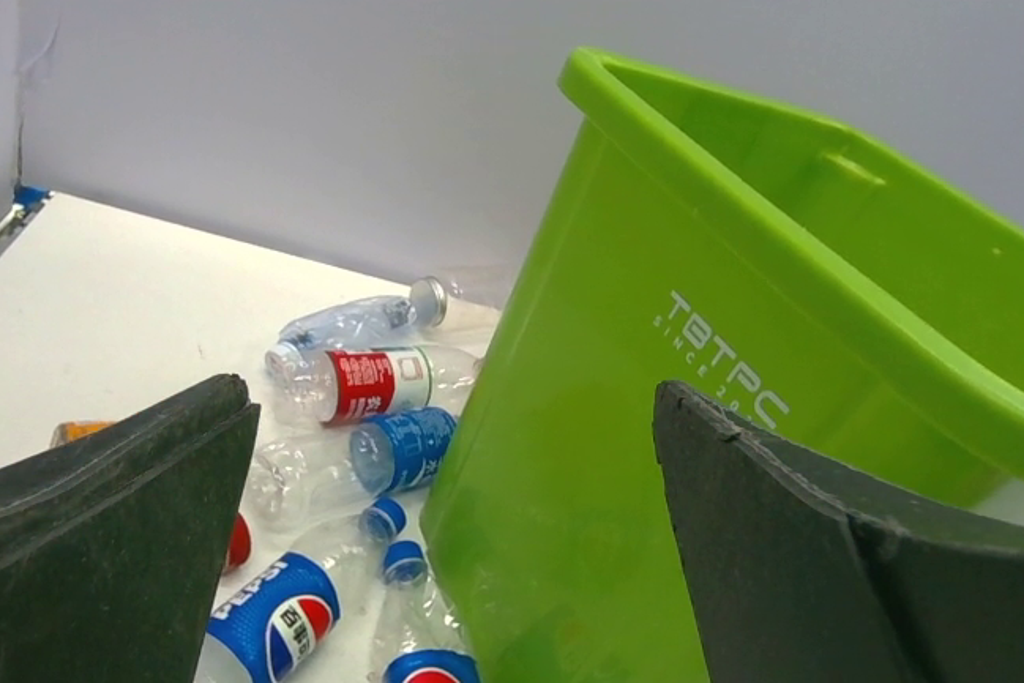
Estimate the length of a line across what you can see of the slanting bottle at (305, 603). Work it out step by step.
Real size ≈ 5.5 cm
Edge pixels: (272, 565), (330, 631)
Apparent size = √((330 - 272)² + (631 - 565)²) = 88 px
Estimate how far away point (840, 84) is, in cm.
71.0
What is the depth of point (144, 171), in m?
0.718
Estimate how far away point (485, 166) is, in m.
0.740
